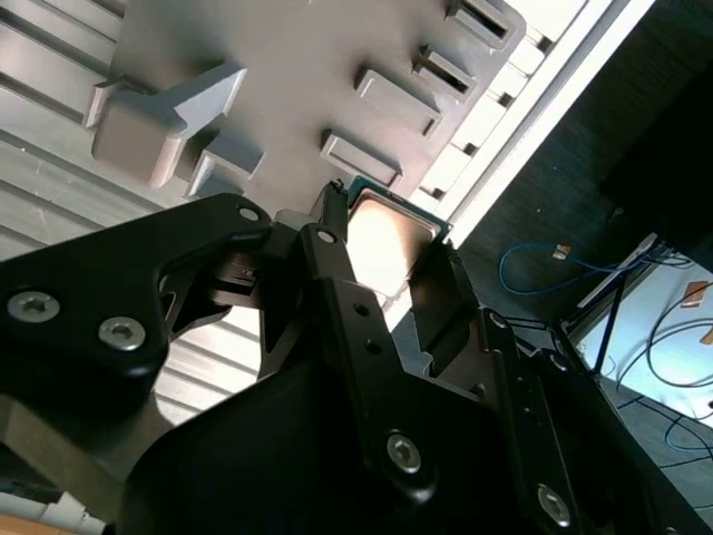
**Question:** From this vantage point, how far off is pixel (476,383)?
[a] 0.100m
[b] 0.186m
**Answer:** a

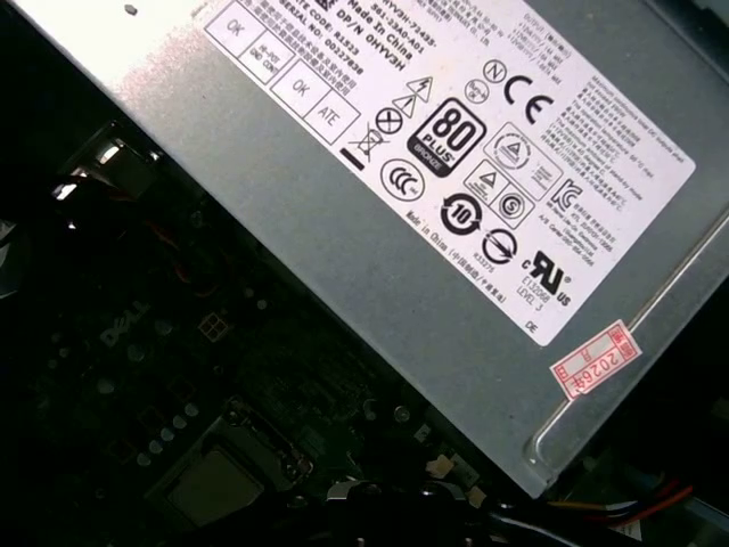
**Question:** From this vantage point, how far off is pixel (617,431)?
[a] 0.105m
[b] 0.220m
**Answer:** b

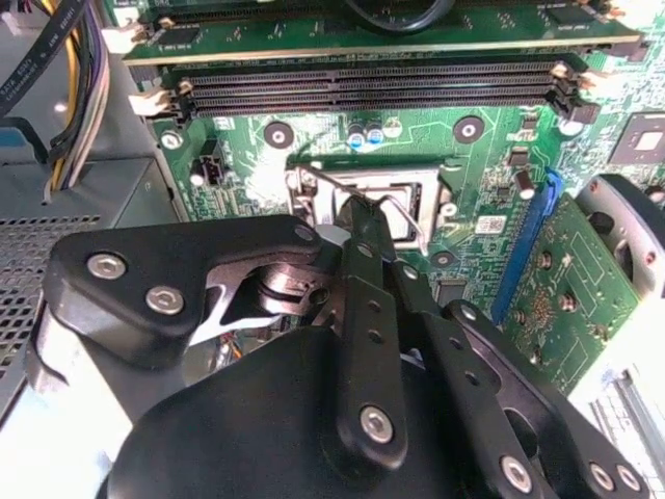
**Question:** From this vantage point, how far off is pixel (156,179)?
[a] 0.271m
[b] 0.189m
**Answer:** b

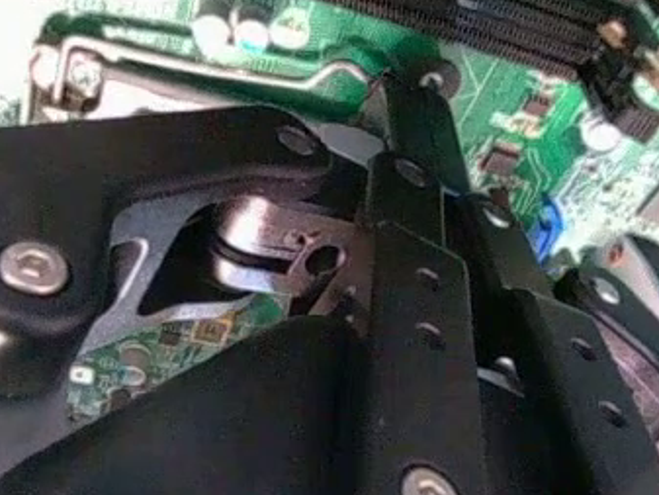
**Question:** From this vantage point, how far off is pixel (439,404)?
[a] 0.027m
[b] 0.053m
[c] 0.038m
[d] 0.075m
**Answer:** d

